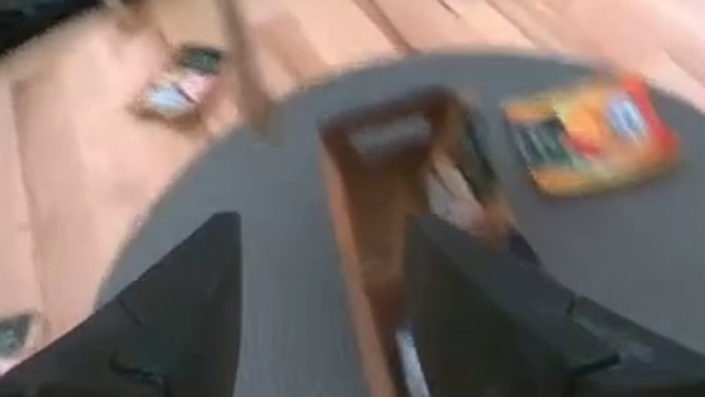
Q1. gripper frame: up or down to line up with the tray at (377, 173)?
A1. down

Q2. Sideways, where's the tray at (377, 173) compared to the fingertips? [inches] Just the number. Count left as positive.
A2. -2.0

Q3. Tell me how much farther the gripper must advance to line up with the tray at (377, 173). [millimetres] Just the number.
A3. 239

